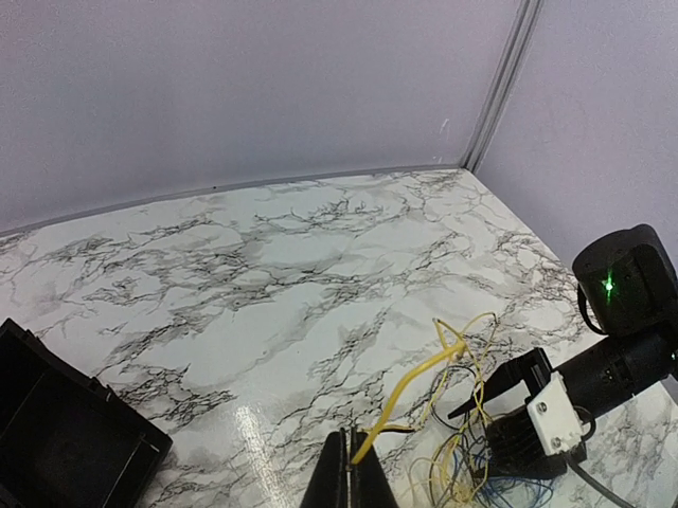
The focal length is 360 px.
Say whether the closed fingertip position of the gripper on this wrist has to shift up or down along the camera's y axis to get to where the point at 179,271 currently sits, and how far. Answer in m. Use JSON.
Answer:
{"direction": "up", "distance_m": 0.041}

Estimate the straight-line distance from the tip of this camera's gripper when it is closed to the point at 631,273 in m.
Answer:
0.211

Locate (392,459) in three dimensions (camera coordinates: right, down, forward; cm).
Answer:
(4.2, 17.8, 28.6)

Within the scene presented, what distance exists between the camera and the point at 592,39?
1.415ft

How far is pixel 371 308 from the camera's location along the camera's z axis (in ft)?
1.339

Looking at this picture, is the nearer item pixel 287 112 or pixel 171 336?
pixel 171 336

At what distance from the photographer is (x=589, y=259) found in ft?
0.726

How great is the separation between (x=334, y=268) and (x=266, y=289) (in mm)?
90

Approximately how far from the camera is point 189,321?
1.150 ft

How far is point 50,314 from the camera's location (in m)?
0.310

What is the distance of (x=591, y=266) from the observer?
0.211 metres

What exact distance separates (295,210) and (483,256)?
0.290 metres

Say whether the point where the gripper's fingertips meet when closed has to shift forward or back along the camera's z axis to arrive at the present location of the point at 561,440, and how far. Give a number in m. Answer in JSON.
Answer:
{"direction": "forward", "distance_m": 0.077}

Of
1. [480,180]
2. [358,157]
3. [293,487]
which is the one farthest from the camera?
[480,180]

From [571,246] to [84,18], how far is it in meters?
0.836

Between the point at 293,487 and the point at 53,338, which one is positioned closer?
the point at 293,487

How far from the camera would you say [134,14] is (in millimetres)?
306

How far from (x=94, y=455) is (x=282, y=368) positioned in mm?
200

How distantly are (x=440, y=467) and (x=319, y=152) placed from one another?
1.633 ft

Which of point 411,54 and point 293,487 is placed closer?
point 293,487

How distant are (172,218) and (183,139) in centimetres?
11.8

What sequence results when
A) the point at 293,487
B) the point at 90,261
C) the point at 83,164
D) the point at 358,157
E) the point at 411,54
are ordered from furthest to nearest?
1. the point at 358,157
2. the point at 411,54
3. the point at 83,164
4. the point at 90,261
5. the point at 293,487

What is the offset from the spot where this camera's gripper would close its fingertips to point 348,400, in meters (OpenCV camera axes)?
(0.001, 0.079, 0.230)

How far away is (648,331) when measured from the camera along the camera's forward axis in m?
0.190

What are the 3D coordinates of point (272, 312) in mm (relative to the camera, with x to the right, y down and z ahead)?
(-79, 56, 380)

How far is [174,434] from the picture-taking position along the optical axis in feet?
0.867

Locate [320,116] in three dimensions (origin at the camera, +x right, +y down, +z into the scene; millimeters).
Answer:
(-40, -229, 536)
